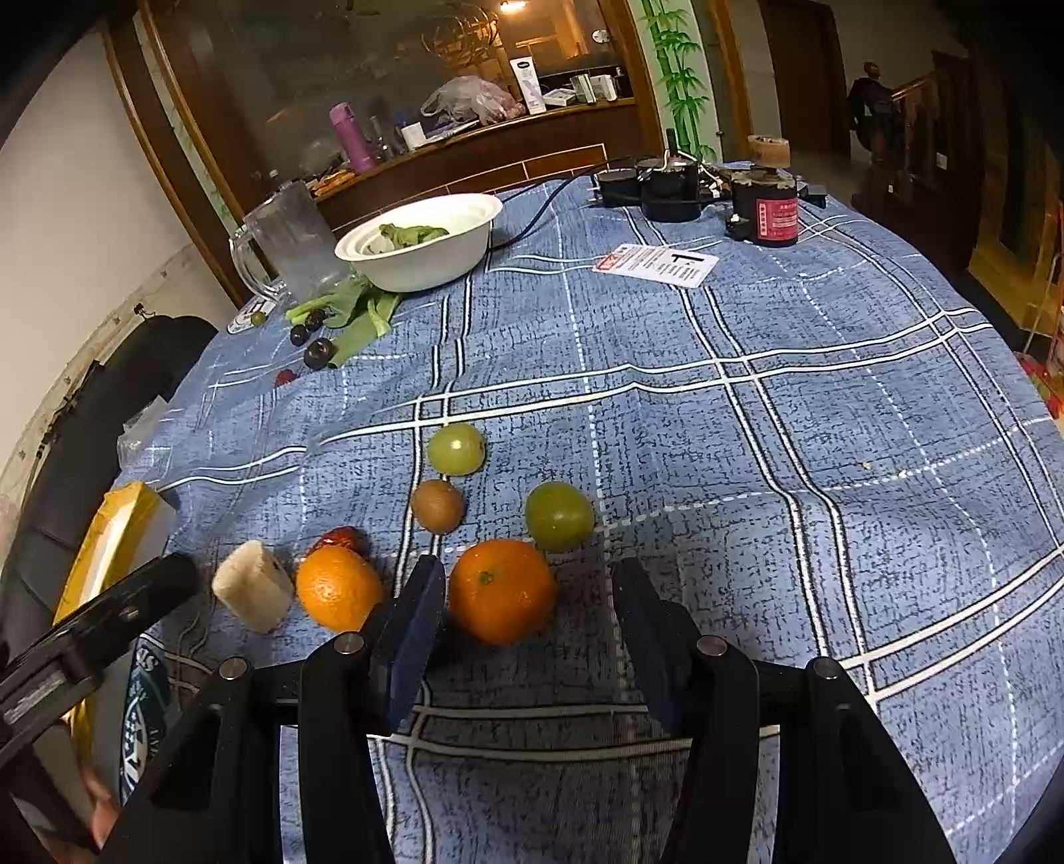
**Scanning the image from left to right, is the kiwi passed before the card near (656, 263)?**
yes

**Should I advise someone starting from the kiwi to search to the left in the image for the card near (656, 263)?**
no

